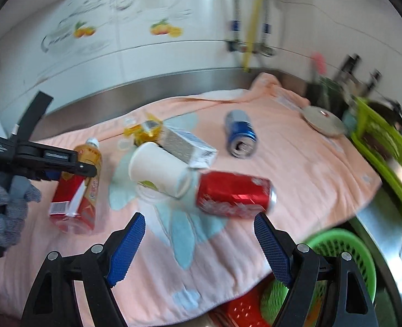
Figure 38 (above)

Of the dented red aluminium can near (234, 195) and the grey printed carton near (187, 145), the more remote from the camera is the grey printed carton.
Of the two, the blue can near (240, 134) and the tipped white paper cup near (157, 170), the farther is the blue can.
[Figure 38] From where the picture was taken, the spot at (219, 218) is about 254 millimeters away.
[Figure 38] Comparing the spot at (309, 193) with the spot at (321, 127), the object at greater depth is the spot at (321, 127).
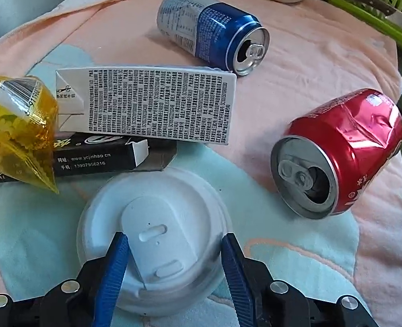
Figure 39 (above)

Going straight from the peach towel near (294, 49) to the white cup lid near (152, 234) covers 293 millimeters.
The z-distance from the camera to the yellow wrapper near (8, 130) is 92 millimeters.
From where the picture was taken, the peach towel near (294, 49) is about 289 millimeters away.
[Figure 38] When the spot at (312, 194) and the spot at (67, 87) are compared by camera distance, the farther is the spot at (67, 87).
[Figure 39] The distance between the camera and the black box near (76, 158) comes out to 126 millimeters.
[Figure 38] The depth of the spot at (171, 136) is 316 millimeters.
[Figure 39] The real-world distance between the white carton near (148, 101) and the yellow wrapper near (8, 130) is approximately 76 millimeters.
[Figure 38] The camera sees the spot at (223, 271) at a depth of 194 millimeters.
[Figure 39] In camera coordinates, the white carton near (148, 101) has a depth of 130 millimeters.
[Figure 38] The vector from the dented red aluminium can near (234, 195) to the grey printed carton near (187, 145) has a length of 121 millimeters.
